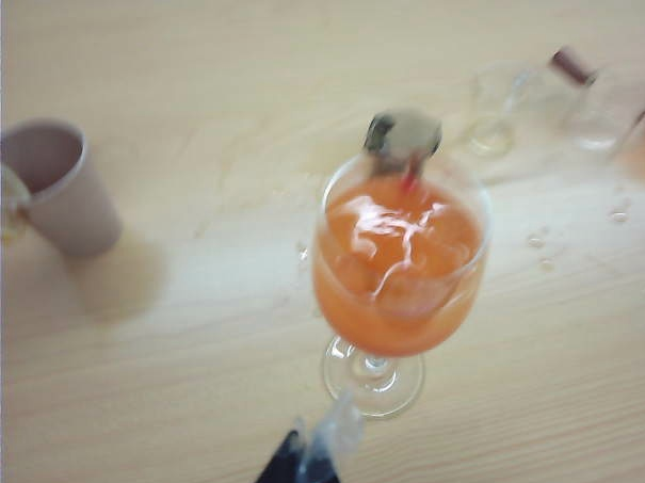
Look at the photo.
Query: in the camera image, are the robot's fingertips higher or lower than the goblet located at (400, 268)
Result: lower
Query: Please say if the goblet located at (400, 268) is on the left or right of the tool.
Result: right
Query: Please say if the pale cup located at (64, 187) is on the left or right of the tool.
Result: left
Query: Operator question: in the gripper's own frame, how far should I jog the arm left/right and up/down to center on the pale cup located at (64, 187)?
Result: left: 18.3 cm, then down: 3.7 cm
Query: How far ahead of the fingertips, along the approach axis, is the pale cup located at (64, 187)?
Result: 23.9 cm
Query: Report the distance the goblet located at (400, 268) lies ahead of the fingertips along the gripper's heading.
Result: 10.2 cm
